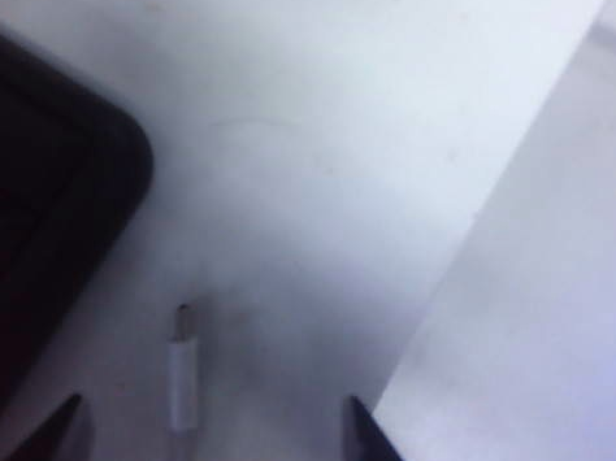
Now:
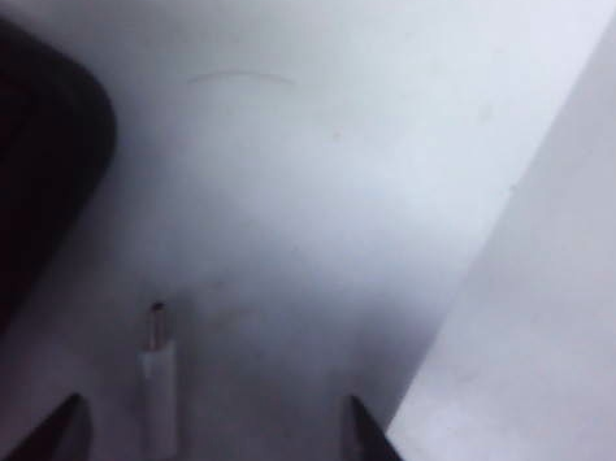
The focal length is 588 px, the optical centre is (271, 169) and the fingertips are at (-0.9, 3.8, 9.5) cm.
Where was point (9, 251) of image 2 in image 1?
[68, 259]
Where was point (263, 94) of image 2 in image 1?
[273, 136]
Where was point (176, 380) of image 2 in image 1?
[198, 370]
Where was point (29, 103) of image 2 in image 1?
[87, 143]
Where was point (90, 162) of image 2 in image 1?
[132, 190]
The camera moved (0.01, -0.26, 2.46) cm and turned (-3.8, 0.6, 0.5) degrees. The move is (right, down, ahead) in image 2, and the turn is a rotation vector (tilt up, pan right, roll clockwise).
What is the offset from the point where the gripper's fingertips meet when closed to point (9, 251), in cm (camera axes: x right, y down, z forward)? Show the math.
In image 1: (68, 259)
Lens distortion: small
With the camera's turn undone = (68, 259) rotated by (3.8, -0.6, -0.5) degrees = (63, 221)
Shift in x = 63 − 9 = 54 px
Pixels from centre = 63 − 271 = -208 px
Depth = (focal length × move right − pixels from centre × move ahead) / shift = (588 × 0.01 − (-208) × 2.46) / 54 = (5.88 − (-511.68)) / 54 = 517.56 / 54 = 9.6 cm
Right of the camera = (x − centre x) × depth / focal length = (9 − 271) × 9.6 / 588 = -4.3 cm
Down from the camera = (y − centre y) × depth / focal length = (251 − 169) × 9.6 / 588 = 1.3 cm
Offset = (right, down, depth) − fingertips = (-4.3, 1.3, 9.6) − (-0.9, 3.8, 9.5) = (-3.4, -2.5, 0.1) cm
Between the fingers? no
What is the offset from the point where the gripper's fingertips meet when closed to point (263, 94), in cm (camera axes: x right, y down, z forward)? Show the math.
In image 1: (273, 136)
Lens distortion: small
With the camera's turn undone = (273, 136) rotated by (3.8, -0.6, -0.5) degrees = (266, 97)
Shift in x = 266 − 263 = 3 px, too small to triangulate
Depth ≈ 10.6 cm
Right of the camera = (x − centre x) × depth / focal length = (263 − 271) × 10.6 / 588 = -0.1 cm
Down from the camera = (y − centre y) × depth / focal length = (94 − 169) × 10.6 / 588 = -1.4 cm
Offset = (right, down, depth) − fingertips = (-0.1, -1.4, 10.6) − (-0.9, 3.8, 9.5) = (0.8, -5.2, 1.1) cm
Between the fingers? no
